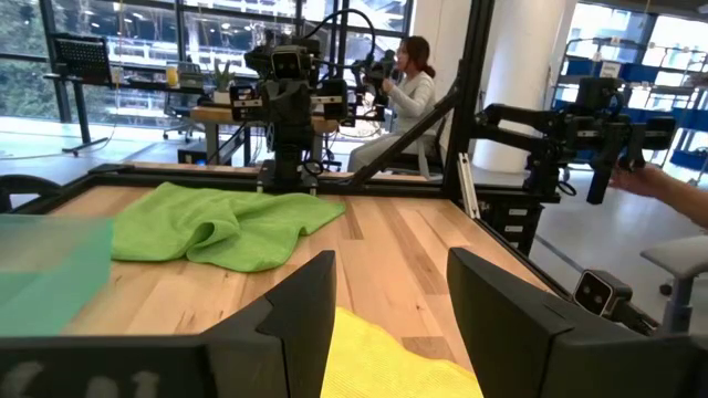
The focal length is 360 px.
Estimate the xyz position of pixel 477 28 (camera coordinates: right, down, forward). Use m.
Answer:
(0.237, -0.345, 0.702)

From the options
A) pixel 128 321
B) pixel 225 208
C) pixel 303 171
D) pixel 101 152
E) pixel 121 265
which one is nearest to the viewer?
pixel 128 321

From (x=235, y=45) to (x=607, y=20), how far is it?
3.51 metres

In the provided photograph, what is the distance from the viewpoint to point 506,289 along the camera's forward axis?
0.08 meters

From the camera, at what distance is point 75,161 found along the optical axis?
120.20 inches

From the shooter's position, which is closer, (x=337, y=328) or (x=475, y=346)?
(x=475, y=346)

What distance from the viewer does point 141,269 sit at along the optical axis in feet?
1.39

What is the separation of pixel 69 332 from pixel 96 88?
13.555ft

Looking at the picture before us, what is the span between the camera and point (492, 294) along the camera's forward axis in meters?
0.08

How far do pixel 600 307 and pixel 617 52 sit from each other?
384.1 cm

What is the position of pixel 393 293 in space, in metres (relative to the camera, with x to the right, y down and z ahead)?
(0.044, 0.109, 0.432)

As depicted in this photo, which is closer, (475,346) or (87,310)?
(475,346)

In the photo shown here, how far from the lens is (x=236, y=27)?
3.35 m

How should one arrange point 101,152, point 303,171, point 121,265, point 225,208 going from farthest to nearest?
point 101,152 → point 303,171 → point 225,208 → point 121,265

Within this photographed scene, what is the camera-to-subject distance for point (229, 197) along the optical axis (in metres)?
0.66

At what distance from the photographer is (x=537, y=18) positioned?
3.27 meters

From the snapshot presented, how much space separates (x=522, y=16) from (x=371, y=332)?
12.388 ft

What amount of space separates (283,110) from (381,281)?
0.977ft

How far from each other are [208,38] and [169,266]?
3557 mm

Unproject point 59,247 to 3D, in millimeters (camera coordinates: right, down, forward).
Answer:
(-334, 50, 397)

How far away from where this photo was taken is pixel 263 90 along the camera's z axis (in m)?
0.55

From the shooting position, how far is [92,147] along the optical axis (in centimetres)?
342.0

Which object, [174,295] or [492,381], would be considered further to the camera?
[174,295]
